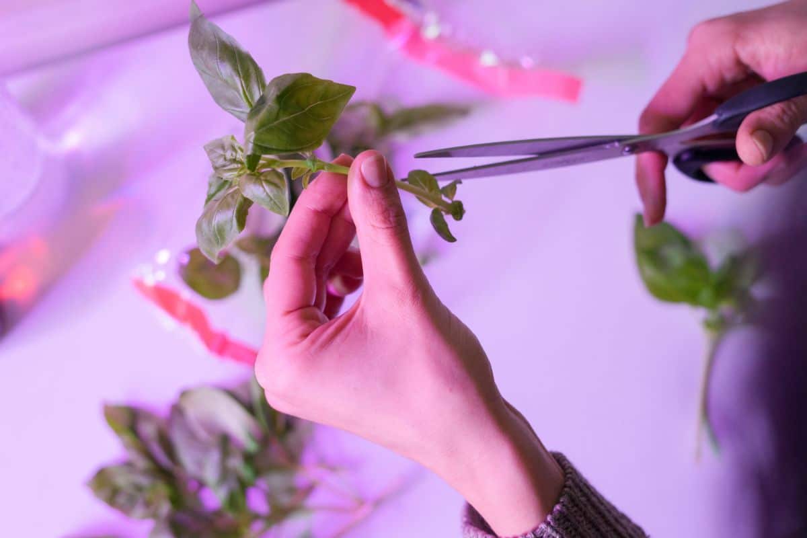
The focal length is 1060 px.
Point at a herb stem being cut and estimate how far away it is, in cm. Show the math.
Pixel: (344, 170)
Edges: (272, 161), (449, 202)
Apparent span = sqrt((449 - 272)^2 + (202 - 161)^2) = 182 px
True span: about 7.3 cm
Depth = focal length * true span / apparent span = 1060 * 7.3 / 182 = 42.5 cm
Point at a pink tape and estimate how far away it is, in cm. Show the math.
Pixel: (195, 322)
Edges: (136, 278), (253, 364)
Apparent span = sqrt((253 - 136)^2 + (364 - 278)^2) = 145 px
True span: about 8.6 cm
Depth = focal length * true span / apparent span = 1060 * 8.6 / 145 = 62.9 cm
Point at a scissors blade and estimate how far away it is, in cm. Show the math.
Pixel: (523, 146)
Edges: (415, 156), (634, 136)
Apparent span = sqrt((634 - 415)^2 + (156 - 136)^2) = 220 px
True span: about 9.4 cm
Depth = focal length * true span / apparent span = 1060 * 9.4 / 220 = 45.3 cm
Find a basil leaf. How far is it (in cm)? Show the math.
Pixel: (294, 113)
Edges: (245, 141), (352, 86)
Apparent span = sqrt((352 - 245)^2 + (141 - 86)^2) = 120 px
True span: about 4.2 cm
Depth = focal length * true span / apparent span = 1060 * 4.2 / 120 = 37.1 cm
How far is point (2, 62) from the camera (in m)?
0.579
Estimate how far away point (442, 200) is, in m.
0.427
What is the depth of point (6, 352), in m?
0.620
